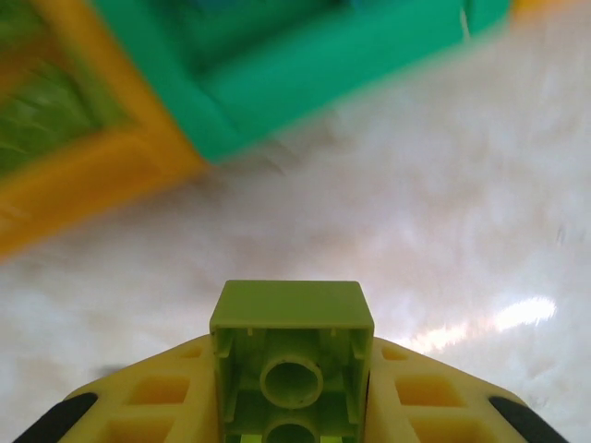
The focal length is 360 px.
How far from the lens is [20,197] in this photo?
5.31 inches

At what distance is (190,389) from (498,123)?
16.5cm

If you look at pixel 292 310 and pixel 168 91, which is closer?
pixel 292 310

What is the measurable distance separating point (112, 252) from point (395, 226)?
0.136m

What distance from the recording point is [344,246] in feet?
0.558

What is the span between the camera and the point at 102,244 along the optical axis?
0.177m

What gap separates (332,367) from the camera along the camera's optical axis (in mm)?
76

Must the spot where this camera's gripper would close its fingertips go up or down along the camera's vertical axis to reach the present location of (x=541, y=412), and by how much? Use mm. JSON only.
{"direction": "down", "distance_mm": 55}

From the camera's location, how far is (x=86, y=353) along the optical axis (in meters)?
0.182

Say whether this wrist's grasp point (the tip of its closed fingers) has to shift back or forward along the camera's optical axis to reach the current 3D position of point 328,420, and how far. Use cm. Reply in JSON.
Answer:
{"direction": "back", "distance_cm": 1.9}

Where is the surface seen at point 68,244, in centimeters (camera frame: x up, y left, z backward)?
(-1.0, 10.9, -17.7)

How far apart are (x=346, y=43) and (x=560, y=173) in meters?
0.116

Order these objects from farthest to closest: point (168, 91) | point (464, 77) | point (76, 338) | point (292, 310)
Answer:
1. point (76, 338)
2. point (464, 77)
3. point (168, 91)
4. point (292, 310)

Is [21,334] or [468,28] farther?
[21,334]

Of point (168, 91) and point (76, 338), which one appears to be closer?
point (168, 91)

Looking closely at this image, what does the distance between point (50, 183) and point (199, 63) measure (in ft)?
0.235

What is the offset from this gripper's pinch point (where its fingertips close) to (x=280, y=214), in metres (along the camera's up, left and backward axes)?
(0.039, 0.005, -0.077)

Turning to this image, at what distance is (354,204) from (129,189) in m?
0.097

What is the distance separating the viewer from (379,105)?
0.537 feet

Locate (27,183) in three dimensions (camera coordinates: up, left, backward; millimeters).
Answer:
(15, 96, -131)

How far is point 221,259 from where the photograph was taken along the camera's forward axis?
174 millimetres

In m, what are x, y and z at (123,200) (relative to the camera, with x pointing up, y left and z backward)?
(0.010, 0.069, -0.150)

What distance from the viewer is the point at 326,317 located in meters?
0.071

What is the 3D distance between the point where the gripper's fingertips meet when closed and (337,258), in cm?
8.2

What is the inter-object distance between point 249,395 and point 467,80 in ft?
0.523

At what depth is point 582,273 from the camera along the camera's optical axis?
0.541ft

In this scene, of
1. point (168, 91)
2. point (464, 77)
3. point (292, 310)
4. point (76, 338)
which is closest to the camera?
point (292, 310)
